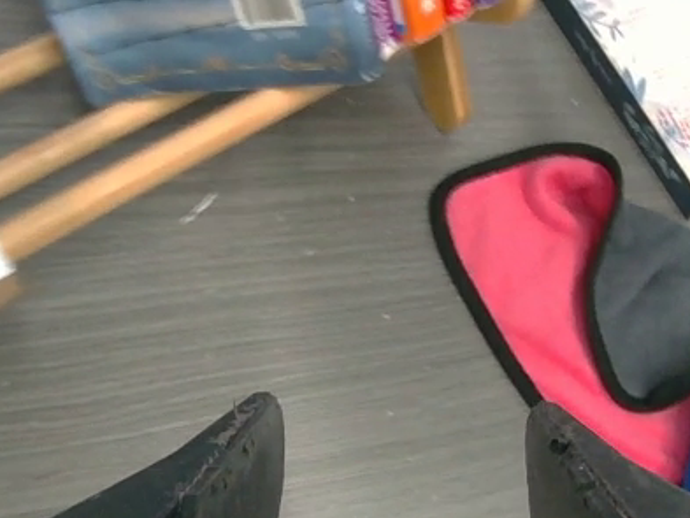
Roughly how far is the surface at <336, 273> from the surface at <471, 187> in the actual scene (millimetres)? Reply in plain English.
As the crow flies, the surface at <336, 273> to the surface at <471, 187> is 100 millimetres.

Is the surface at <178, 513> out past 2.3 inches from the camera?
Yes.

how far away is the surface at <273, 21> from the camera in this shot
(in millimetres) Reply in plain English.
The distance between the lens and the surface at <273, 21> is 317 millimetres.

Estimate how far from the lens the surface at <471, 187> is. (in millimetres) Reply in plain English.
From the viewpoint of this photo, the surface at <471, 187> is 449 millimetres away.

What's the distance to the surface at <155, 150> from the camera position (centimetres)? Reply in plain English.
From where the picture was taken, the surface at <155, 150> is about 31.6 centimetres away.

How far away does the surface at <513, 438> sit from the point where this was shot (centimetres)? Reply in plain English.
The surface at <513, 438> is at a depth of 40.5 centimetres.

